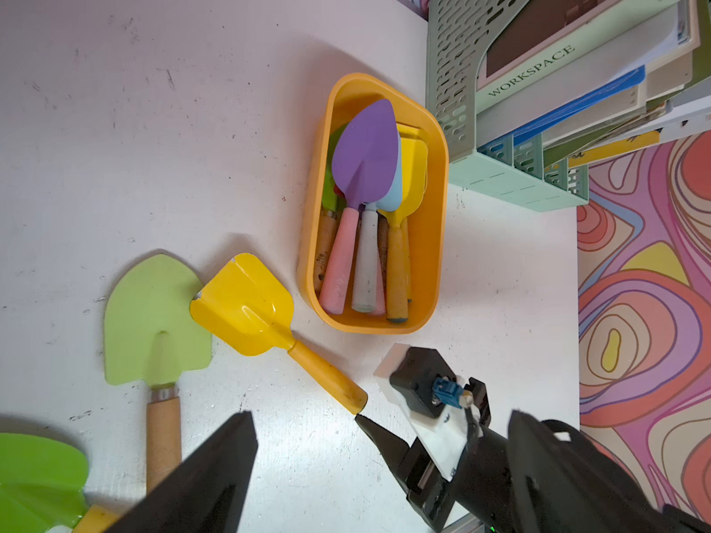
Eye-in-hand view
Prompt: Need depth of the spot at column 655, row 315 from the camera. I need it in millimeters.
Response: 582 mm.

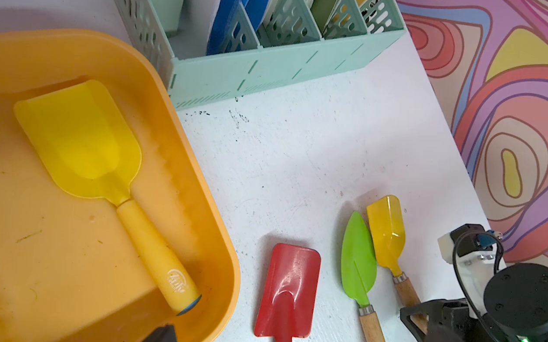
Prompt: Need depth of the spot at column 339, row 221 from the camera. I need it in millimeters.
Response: 384 mm.

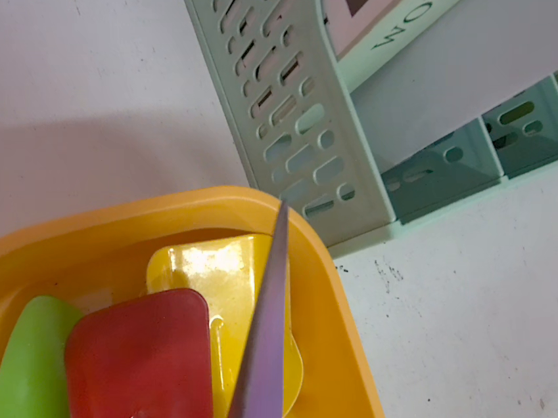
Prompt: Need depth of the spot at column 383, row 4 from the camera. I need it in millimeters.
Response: 178 mm.

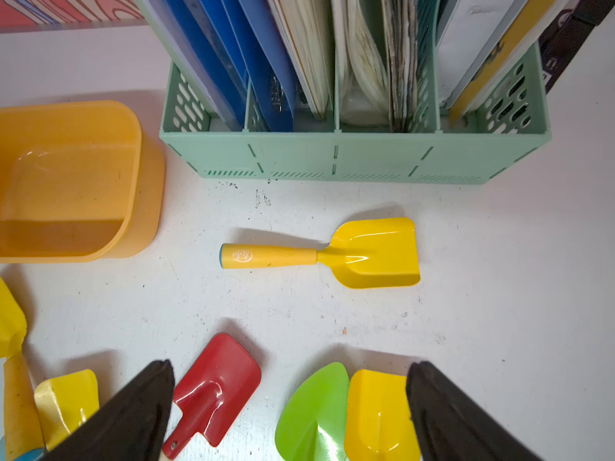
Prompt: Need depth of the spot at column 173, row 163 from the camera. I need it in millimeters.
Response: 323 mm.

